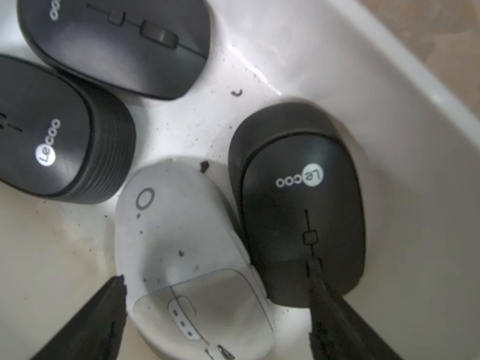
Input: sideways and vertical correction to aim the gripper at the black mouse at (112, 20)?
Output: 0.049 metres left / 0.088 metres up
Input: In this image, how far are the gripper's fingertips from the big white mouse at (195, 299)?
Output: 0.014 metres
Input: Along the direction of approach, how far does the black mouse at (112, 20) lie ahead of the tips?
Output: 0.064 metres
